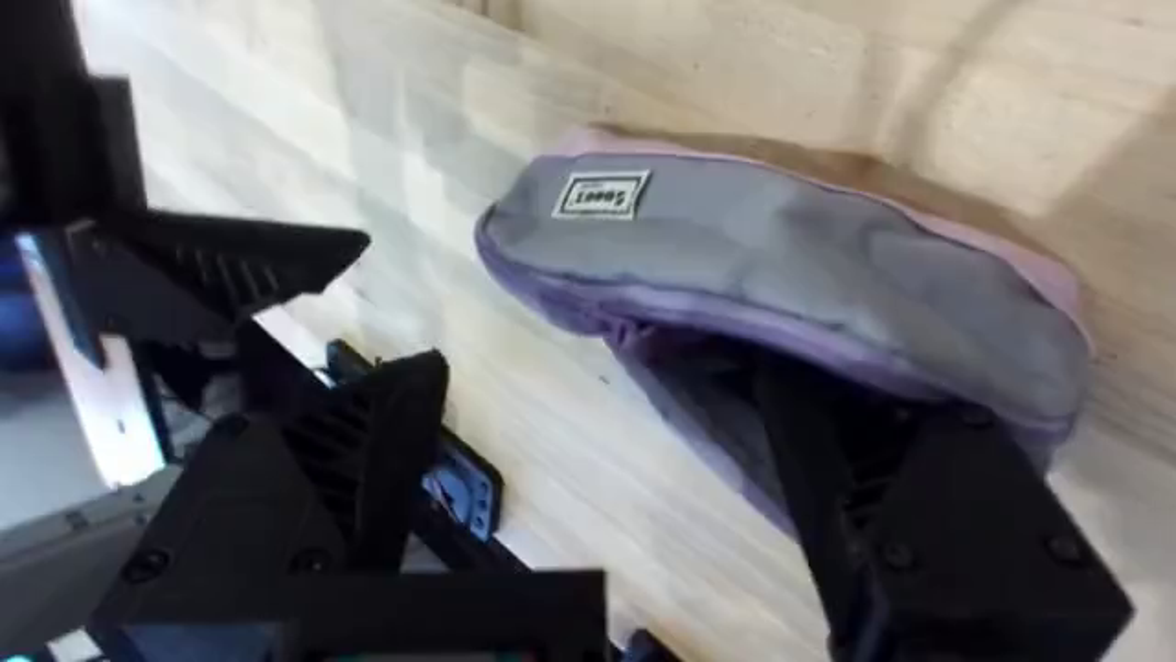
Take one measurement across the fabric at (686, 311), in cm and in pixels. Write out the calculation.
True span ≈ 20.5 cm
Edges: (477, 239), (1061, 440)
Apparent span = √((1061 - 477)² + (440 - 239)²) = 618 px
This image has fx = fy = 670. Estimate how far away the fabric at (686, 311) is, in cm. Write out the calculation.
Depth = focal length × true span / apparent span = 670 × 20.5 / 618 = 22.2 cm
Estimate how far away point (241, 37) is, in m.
0.48
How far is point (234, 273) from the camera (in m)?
0.26
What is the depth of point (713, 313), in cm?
19.5
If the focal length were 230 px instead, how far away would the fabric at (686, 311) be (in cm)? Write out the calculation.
Depth = focal length × true span / apparent span = 230 × 20.5 / 618 = 7.6 cm
